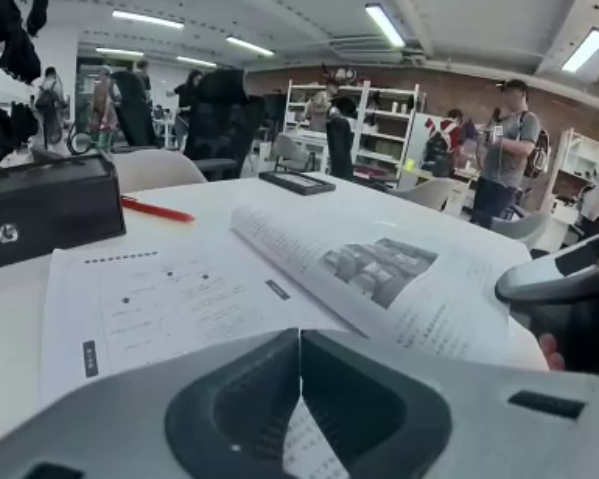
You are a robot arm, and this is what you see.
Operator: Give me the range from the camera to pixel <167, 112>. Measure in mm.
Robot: Estimated at 4069 millimeters.
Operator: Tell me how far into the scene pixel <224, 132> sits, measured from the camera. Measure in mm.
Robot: Roughly 1017 millimeters.
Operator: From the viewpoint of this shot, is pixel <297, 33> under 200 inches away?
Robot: yep
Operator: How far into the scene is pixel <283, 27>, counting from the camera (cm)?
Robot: I'd estimate 309.8 centimeters.
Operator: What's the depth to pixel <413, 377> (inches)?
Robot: I'd say 2.4 inches.
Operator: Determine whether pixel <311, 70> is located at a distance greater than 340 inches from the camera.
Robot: nope
